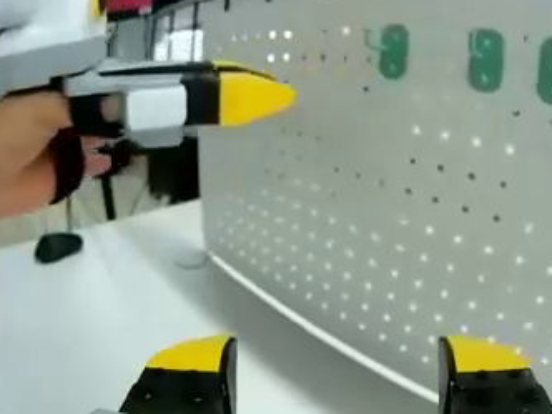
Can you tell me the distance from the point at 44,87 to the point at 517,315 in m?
0.35

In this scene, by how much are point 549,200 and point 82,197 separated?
3272 millimetres

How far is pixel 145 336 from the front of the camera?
38.9 centimetres

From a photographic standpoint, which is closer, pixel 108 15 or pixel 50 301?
pixel 50 301

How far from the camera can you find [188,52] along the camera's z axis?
5.01 meters

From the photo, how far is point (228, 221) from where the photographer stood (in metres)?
0.50

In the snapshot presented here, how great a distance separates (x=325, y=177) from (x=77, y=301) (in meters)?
0.38

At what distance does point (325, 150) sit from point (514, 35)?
19.9 centimetres

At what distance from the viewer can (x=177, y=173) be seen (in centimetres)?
268.2

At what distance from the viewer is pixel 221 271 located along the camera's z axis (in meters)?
0.54

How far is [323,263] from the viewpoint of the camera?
1.207 feet

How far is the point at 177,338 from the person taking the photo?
391mm

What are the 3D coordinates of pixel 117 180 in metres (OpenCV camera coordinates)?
(-1.681, -0.243, 3.440)

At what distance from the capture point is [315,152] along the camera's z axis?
1.118 feet

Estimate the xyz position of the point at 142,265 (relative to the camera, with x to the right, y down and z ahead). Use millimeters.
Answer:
(-219, 96, 540)

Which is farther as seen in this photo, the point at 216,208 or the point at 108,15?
the point at 108,15

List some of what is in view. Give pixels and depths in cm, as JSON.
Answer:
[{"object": "green plates", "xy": [484, 60], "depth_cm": 19.5}, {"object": "pegboard", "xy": [547, 263], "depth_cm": 19.0}, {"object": "white table", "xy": [82, 313], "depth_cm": 41.1}]

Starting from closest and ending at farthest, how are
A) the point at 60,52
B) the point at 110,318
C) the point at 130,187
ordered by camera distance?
the point at 60,52 → the point at 110,318 → the point at 130,187
